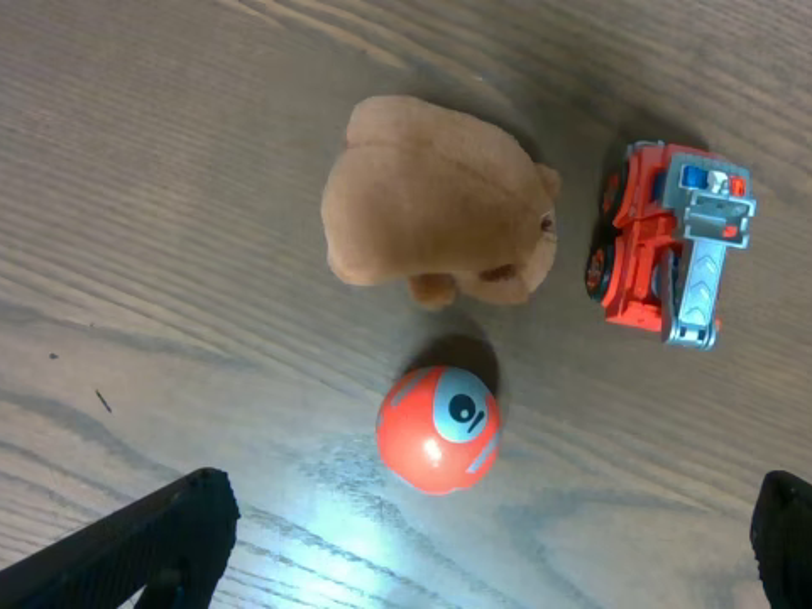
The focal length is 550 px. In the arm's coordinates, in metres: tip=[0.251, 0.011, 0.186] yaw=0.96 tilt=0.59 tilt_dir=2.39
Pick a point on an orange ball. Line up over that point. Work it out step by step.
Orange ball: pixel (438, 420)
Going straight down, the gripper lands at: (452, 425)
Offset right in the picture ≈ -0.005 m
Offset up in the picture ≈ 0.002 m
Picture right, in the arm's axes = (cos(yaw), sin(yaw)) = (cos(0.96), sin(0.96)) = (0.574, 0.819)
Picture up, in the arm's axes = (-sin(yaw), cos(yaw)) = (-0.819, 0.574)
Move = offset right × picture right + offset up × picture up = -0.005 × (0.574, 0.819) + 0.002 × (-0.819, 0.574) = (-0.005, -0.003) m
Target = tip + move = (0.251, 0.011) + (-0.005, -0.003) = (0.246, 0.008) m
Length of the move = √((-0.005)² + (-0.003)²) = 0.006 m
Already lined up (within 0.02 m)? 0.006 < 0.02, so yes
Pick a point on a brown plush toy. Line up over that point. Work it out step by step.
Brown plush toy: pixel (438, 192)
Going straight down, the gripper lands at: (452, 425)
Offset right in the picture ≈ -0.007 m
Offset up in the picture ≈ 0.092 m
Picture right, in the arm's axes = (cos(yaw), sin(yaw)) = (cos(0.96), sin(0.96)) = (0.574, 0.819)
Picture up, in the arm's axes = (-sin(yaw), cos(yaw)) = (-0.819, 0.574)
Move = offset right × picture right + offset up × picture up = -0.007 × (0.574, 0.819) + 0.092 × (-0.819, 0.574) = (-0.079, 0.047) m
Target = tip + move = (0.251, 0.011) + (-0.079, 0.047) = (0.172, 0.058) m
Length of the move = √((-0.079)² + 0.047²) = 0.092 m
Already lined up (within 0.02 m)? 0.092 ≥ 0.02, so no
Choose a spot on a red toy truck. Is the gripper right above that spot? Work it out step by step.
Red toy truck: pixel (679, 203)
Going straight down, the gripper lands at: (452, 425)
Offset right in the picture ≈ 0.095 m
Offset up in the picture ≈ 0.096 m
Picture right, in the arm's axes = (cos(yaw), sin(yaw)) = (cos(0.96), sin(0.96)) = (0.574, 0.819)
Picture up, in the arm's axes = (-sin(yaw), cos(yaw)) = (-0.819, 0.574)
Move = offset right × picture right + offset up × picture up = 0.095 × (0.574, 0.819) + 0.096 × (-0.819, 0.574) = (-0.024, 0.133) m
Target = tip + move = (0.251, 0.011) + (-0.024, 0.133) = (0.227, 0.144) m
Length of the move = √((-0.024)² + 0.133²) = 0.135 m
Lined up (within 0.02 m)? 0.135 ≥ 0.02, so no
